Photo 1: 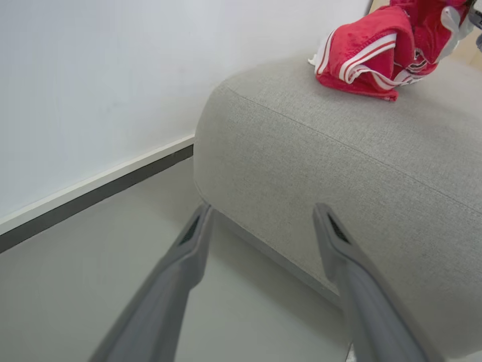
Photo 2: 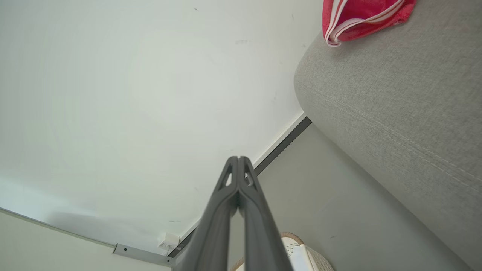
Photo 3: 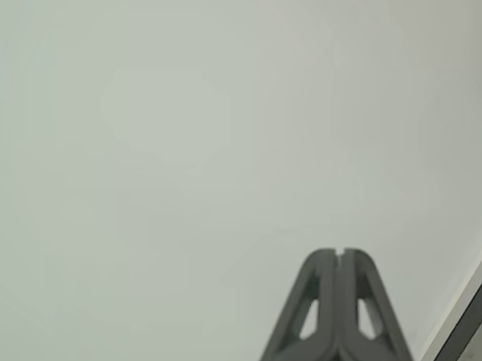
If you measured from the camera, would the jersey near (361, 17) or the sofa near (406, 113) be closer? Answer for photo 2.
sofa
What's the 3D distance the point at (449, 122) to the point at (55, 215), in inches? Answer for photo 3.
21.0
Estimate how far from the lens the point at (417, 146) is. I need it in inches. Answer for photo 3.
28.2
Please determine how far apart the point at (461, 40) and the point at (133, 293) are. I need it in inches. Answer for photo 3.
22.4
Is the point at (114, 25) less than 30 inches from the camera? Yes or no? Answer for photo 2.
yes
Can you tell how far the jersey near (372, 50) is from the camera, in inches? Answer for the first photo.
12.1
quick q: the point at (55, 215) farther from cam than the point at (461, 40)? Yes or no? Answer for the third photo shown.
yes
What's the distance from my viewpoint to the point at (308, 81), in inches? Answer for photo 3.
27.1
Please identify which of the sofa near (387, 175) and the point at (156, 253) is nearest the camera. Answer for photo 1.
sofa near (387, 175)
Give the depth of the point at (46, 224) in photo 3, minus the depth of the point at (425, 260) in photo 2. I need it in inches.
18.3
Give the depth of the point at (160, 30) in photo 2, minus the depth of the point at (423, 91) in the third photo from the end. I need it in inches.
6.7
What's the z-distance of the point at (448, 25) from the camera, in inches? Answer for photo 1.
12.5
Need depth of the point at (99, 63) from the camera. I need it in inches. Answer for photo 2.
22.7
